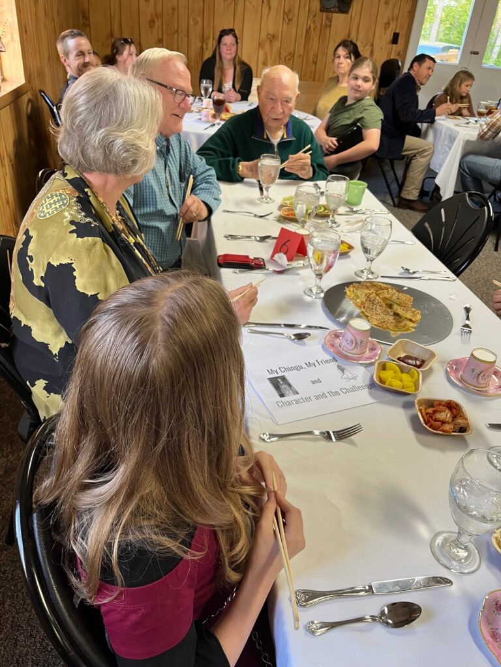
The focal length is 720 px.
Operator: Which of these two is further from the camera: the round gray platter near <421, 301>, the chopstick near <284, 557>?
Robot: round gray platter
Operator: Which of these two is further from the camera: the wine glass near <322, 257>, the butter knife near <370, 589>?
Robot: wine glass
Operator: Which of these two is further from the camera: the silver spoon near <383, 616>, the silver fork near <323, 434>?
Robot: silver fork
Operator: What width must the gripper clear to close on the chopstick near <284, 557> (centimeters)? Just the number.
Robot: 0.8
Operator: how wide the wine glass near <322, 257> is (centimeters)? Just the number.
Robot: 6.6
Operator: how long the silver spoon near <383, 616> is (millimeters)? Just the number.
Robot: 158
